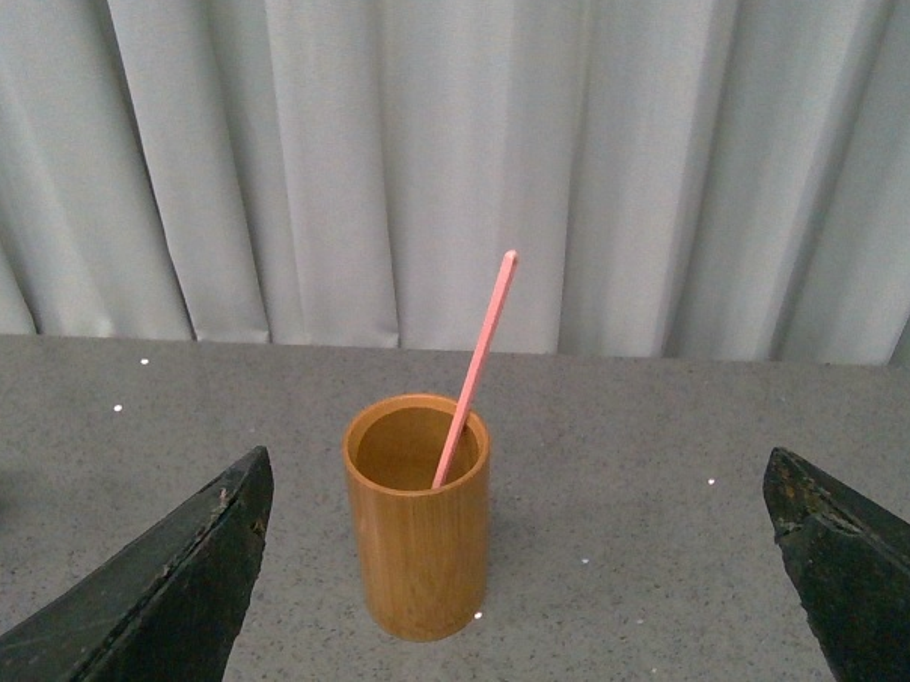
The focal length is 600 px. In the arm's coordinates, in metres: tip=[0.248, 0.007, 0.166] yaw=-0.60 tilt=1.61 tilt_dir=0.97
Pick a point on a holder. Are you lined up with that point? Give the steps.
Holder: pixel (418, 520)
Spot straight below the gripper: below the picture
Offset right in the picture ≈ -0.032 m
Offset up in the picture ≈ 0.146 m
Picture right, in the arm's axes = (cos(yaw), sin(yaw)) = (cos(-0.60), sin(-0.60)) = (0.825, -0.565)
Picture up, in the arm's axes = (-sin(yaw), cos(yaw)) = (0.565, 0.825)
Move = offset right · picture right + offset up · picture up = -0.032 · (0.825, -0.565) + 0.146 · (0.565, 0.825) = (0.056, 0.139) m
New position = tip + move = (0.248, 0.007) + (0.056, 0.139) = (0.304, 0.146) m
Distance to move = √(0.056² + 0.139²) = 0.150 m
Lined up (within 0.02 m)? 0.150 ≥ 0.02, so no
